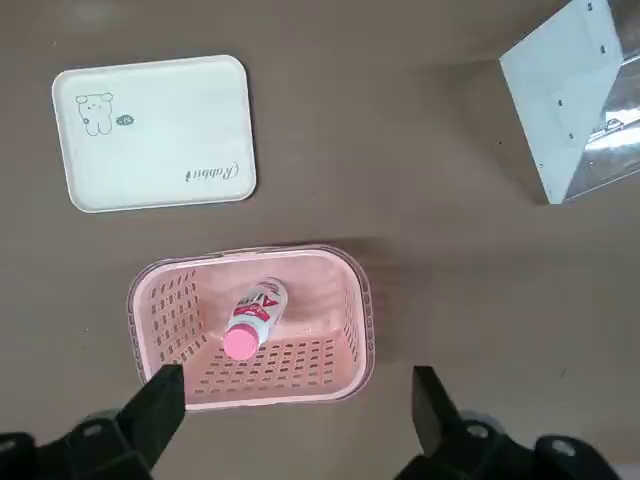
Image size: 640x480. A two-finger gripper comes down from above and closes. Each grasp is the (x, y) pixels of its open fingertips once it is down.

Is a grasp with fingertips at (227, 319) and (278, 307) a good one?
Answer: No

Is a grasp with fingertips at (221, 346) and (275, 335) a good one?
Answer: Yes

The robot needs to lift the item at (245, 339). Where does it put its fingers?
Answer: [[216, 317], [279, 342]]

